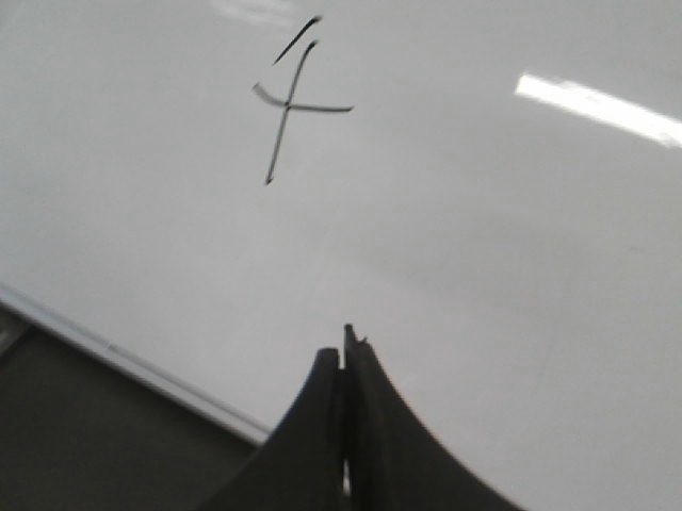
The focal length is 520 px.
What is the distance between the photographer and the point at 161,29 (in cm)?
41.4

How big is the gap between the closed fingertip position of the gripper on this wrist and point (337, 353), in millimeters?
8

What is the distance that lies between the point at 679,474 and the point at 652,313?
11.3 centimetres

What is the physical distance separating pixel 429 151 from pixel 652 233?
146mm

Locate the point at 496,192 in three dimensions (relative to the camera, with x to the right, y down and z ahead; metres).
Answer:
(0.106, -0.034, 0.352)

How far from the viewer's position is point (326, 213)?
1.314ft

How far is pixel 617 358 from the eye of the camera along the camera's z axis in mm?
348

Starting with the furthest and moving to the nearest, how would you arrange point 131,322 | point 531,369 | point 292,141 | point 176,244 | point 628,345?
point 131,322 > point 176,244 > point 292,141 > point 531,369 > point 628,345

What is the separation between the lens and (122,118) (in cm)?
44.5

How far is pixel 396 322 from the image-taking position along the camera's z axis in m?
0.399

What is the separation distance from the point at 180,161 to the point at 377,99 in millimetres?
174

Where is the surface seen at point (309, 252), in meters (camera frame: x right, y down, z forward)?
(-0.022, 0.007, 0.413)

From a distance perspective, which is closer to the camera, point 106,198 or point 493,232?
point 493,232

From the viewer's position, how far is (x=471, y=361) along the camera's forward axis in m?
0.384

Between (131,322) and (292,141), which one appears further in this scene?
(131,322)

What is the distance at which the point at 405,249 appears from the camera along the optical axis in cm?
38.4

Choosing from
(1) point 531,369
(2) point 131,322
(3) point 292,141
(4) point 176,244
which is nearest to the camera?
(1) point 531,369

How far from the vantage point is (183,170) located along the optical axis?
0.436 meters

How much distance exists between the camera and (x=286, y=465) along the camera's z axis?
71 mm

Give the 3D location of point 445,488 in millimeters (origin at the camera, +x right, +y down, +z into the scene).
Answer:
(13, 30, 64)

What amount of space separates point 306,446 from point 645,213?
0.317 meters

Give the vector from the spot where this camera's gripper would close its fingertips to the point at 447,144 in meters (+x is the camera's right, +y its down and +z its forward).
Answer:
(0.071, -0.099, 0.241)

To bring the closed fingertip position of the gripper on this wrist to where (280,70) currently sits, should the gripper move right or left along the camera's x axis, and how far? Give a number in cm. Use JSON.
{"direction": "left", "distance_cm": 4.5}

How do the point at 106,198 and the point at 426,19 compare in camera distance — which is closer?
the point at 426,19

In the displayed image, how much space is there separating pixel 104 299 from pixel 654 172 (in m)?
0.454

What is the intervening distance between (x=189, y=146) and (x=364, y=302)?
191 mm

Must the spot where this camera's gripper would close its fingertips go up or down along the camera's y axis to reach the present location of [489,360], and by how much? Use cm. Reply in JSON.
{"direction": "down", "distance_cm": 5.2}
